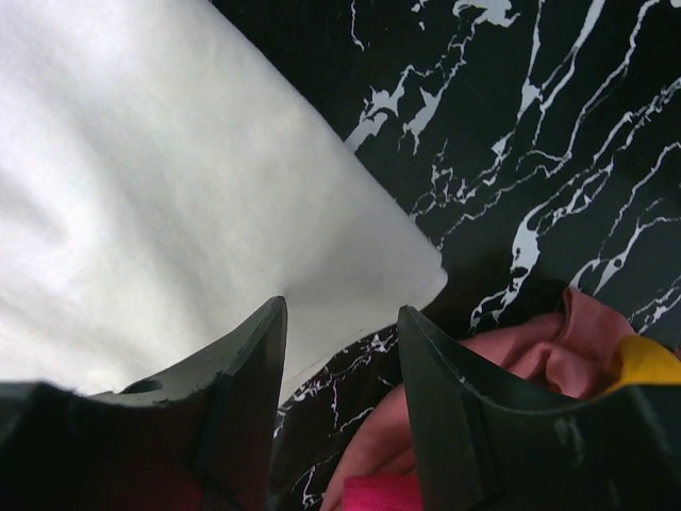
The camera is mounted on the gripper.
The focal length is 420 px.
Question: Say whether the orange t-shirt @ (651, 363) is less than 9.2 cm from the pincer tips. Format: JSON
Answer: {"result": false}

